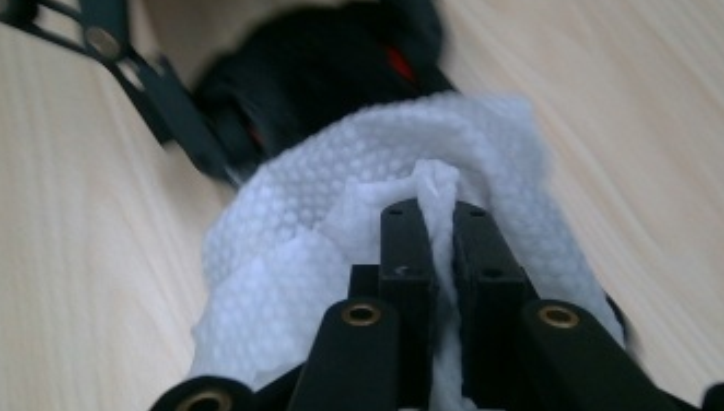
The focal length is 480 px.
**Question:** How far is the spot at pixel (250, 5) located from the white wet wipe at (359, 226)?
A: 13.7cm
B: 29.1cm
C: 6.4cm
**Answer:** A

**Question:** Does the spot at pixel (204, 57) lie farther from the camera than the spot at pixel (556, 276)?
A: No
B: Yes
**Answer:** B

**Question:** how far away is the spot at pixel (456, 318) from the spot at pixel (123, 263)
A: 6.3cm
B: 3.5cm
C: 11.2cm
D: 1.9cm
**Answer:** C

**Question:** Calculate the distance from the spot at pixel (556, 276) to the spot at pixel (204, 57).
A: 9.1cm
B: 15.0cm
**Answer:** B

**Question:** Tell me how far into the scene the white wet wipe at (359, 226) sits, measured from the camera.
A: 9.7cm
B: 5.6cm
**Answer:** A

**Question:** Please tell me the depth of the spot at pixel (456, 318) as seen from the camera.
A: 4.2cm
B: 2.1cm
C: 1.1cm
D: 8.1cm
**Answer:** D

